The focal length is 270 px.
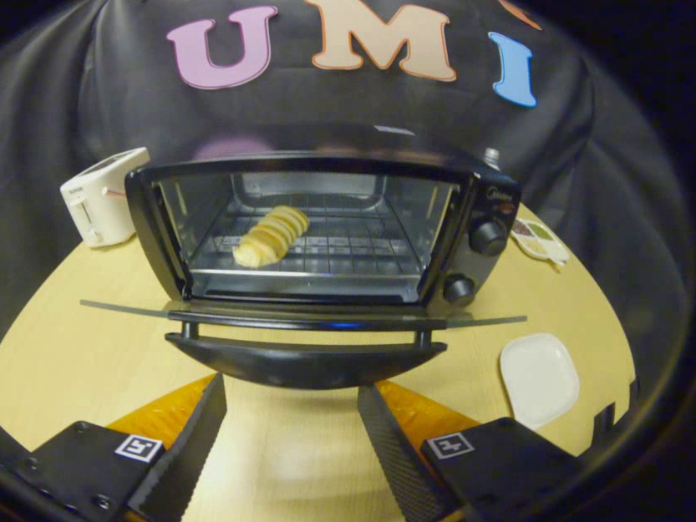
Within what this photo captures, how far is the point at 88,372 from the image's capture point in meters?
0.188

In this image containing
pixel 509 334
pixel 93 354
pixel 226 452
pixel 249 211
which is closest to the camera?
pixel 226 452

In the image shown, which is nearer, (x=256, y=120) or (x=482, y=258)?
(x=482, y=258)

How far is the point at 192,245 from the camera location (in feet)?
0.850

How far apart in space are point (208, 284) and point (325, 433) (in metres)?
0.217

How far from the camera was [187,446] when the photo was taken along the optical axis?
0.062m

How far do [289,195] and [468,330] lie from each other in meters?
0.377

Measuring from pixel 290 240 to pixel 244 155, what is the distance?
13.1 centimetres

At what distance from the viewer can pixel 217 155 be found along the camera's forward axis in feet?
0.584

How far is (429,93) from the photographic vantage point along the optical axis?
54.2 centimetres

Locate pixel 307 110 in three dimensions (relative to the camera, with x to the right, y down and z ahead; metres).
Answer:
(-0.080, -0.425, 0.573)

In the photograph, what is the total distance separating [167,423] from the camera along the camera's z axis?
0.229 ft

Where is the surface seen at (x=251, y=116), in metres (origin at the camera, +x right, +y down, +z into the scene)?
(-0.221, -0.424, 0.568)

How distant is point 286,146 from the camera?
20.1 centimetres

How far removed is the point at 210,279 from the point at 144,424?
0.755 feet

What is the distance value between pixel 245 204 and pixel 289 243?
0.647 ft

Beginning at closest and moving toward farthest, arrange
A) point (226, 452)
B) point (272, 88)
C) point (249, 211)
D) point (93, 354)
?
point (226, 452) < point (93, 354) < point (249, 211) < point (272, 88)

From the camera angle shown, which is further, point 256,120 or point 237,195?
point 256,120

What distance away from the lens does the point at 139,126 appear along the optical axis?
0.517 m

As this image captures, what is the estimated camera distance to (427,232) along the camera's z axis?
273 mm

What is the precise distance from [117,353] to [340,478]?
0.293 m

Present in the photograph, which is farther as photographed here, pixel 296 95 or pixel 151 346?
pixel 296 95

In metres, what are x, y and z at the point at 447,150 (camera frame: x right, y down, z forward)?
(0.109, -0.131, 0.253)
